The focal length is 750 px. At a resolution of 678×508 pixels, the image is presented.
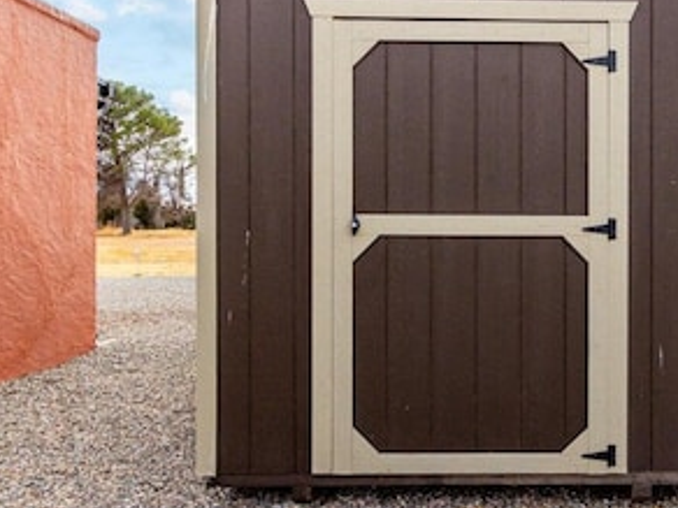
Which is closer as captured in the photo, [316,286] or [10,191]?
[316,286]

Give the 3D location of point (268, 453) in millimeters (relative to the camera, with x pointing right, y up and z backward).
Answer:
(-269, -803, -3157)

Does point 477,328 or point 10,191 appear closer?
point 477,328

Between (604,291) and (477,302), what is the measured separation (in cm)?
52

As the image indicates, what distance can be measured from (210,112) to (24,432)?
2.33 meters

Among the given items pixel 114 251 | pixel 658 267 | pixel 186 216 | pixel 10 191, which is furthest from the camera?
pixel 186 216

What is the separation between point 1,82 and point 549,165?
4.23 m

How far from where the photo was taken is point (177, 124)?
89.3 feet

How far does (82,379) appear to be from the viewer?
578 cm

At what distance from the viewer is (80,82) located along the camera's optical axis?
21.8ft

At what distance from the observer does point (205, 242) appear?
3142 mm

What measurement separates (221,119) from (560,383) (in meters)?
1.73

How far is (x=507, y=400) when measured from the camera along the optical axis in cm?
300

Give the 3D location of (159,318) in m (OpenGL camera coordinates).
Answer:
(-1.95, -0.71, -8.88)

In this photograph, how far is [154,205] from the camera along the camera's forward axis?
27.8 metres

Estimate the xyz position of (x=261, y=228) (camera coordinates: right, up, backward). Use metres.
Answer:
(-0.30, 0.11, -3.10)

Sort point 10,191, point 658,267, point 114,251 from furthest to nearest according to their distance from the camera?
point 114,251, point 10,191, point 658,267

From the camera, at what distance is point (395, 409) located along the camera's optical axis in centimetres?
307

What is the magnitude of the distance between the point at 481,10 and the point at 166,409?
3.11 meters

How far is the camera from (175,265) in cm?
1729

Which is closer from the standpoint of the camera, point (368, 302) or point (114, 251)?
point (368, 302)

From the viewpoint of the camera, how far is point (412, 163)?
3.00 m

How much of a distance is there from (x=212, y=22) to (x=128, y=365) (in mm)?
3803
